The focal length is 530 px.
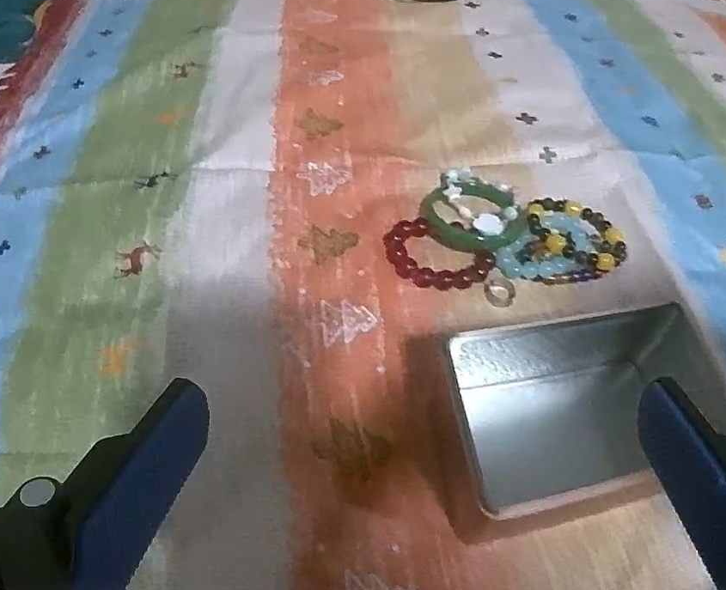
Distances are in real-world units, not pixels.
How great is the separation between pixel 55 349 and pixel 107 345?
4.1 cm

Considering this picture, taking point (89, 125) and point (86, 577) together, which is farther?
point (89, 125)

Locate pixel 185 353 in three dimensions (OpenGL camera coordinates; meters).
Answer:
(-0.108, -0.037, -0.307)

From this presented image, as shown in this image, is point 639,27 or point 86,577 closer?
point 86,577

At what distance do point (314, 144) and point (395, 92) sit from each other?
0.108 m

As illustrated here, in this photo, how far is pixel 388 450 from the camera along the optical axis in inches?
10.91

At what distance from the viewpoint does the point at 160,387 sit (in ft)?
0.963

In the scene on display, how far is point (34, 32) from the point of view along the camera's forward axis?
20.60 inches

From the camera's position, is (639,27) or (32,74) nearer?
(32,74)

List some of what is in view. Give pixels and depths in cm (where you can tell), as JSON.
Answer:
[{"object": "green bangle", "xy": [472, 219]}, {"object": "multicoloured bead bracelet", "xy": [591, 240]}, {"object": "pale blue bead bracelet", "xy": [530, 267]}, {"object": "open silver metal tin", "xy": [557, 415], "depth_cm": 28.9}, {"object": "striped cloth", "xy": [140, 153], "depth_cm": 41.3}, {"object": "red bead bracelet", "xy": [434, 258]}]

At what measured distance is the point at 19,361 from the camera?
0.297 m

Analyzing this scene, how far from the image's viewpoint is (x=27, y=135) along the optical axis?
0.431m

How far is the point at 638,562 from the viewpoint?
0.232 m

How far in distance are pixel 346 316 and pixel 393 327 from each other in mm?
30

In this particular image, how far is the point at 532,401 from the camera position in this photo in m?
0.294

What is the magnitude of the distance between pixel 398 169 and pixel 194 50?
0.283 m

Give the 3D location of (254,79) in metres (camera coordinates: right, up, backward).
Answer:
(-0.108, 0.203, -0.471)

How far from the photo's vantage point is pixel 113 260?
13.73 inches
